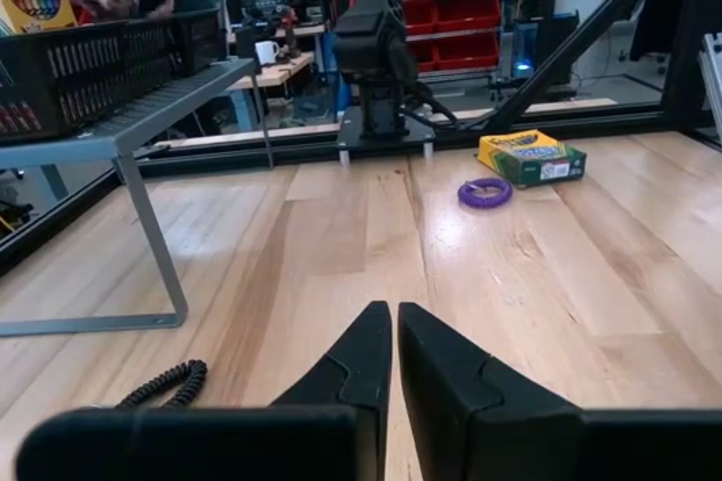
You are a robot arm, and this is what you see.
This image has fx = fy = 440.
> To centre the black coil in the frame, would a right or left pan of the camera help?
left
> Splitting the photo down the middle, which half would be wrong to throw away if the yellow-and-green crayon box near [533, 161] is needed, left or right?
right
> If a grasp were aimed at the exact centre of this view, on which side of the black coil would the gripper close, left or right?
right
